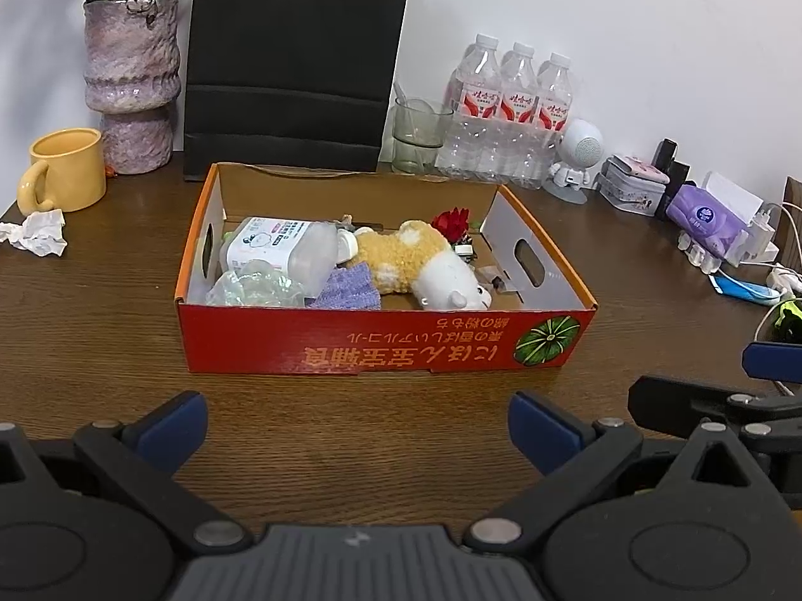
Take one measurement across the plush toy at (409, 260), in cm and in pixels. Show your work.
True size ≈ 11.3 cm
Edges: (357, 243), (477, 282)
Size in pixels = √((477 − 357)² + (282 − 243)²) = 126 px
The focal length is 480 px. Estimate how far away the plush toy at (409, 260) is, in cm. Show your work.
Distance = focal length × true size ÷ size in pixels = 480 × 11.3 ÷ 126 = 43.0 cm
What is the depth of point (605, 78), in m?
0.688
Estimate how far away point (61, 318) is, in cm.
36.4
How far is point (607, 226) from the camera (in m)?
0.687
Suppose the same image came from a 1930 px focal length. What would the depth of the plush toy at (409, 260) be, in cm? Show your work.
Distance = focal length × true size ÷ size in pixels = 1930 × 11.3 ÷ 126 = 173.1 cm
